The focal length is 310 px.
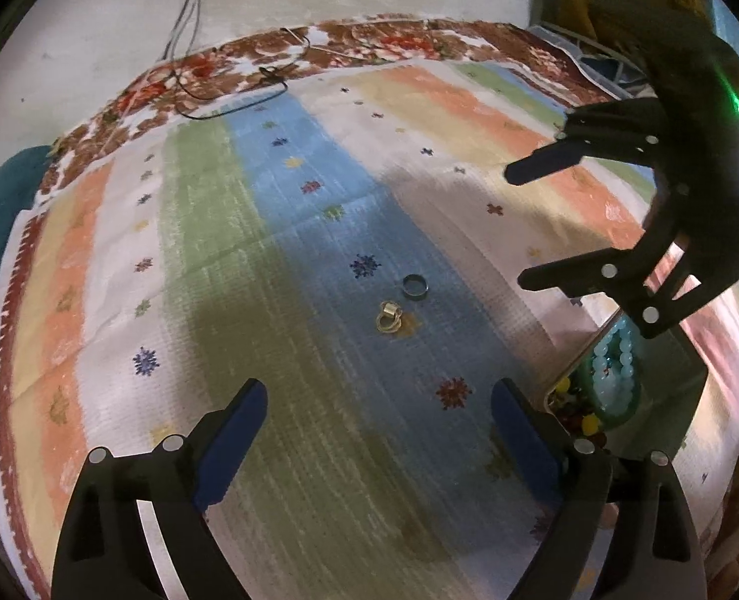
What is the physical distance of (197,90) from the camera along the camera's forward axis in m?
0.464

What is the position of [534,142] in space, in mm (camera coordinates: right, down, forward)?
(239, -232, 354)

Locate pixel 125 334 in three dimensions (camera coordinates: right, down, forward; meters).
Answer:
(-0.205, 0.029, 0.193)

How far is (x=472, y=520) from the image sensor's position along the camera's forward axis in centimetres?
13.4

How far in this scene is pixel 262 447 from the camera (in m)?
0.158

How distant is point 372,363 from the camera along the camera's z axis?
0.192m

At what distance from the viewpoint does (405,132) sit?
13.46 inches

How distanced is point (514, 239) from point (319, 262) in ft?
0.560

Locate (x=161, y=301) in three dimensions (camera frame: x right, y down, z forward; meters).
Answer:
(-0.174, 0.001, 0.211)

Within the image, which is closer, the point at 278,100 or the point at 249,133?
the point at 249,133

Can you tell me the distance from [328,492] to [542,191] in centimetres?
34.9

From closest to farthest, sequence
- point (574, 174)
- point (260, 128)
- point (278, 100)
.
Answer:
point (574, 174)
point (260, 128)
point (278, 100)

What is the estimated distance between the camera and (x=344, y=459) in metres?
0.156

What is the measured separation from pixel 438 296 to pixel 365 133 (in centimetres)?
24.5

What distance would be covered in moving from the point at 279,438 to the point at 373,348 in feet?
0.275

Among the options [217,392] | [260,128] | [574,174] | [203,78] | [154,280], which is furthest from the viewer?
[203,78]

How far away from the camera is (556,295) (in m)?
0.219

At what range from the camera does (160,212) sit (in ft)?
0.889

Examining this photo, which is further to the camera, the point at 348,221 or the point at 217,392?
the point at 348,221

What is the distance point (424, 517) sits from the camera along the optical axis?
0.137m

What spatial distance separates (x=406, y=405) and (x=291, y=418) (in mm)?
71

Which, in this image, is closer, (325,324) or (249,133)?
(325,324)

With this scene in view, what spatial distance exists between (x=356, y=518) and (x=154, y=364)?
17.5 cm
